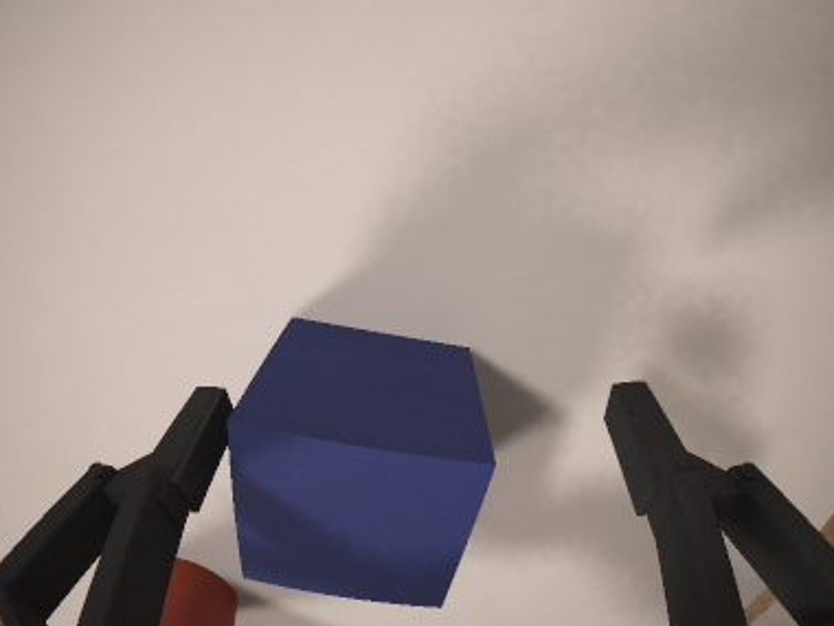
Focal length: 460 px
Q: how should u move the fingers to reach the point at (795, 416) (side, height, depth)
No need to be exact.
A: 8 inches to the right, 3 inches down, 2 inches forward
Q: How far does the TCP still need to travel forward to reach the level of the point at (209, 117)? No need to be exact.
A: ~2 inches
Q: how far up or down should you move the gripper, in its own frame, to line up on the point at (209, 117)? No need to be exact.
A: 3 inches up
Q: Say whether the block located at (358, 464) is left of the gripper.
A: yes
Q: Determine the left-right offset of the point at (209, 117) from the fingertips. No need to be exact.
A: 3 inches to the left
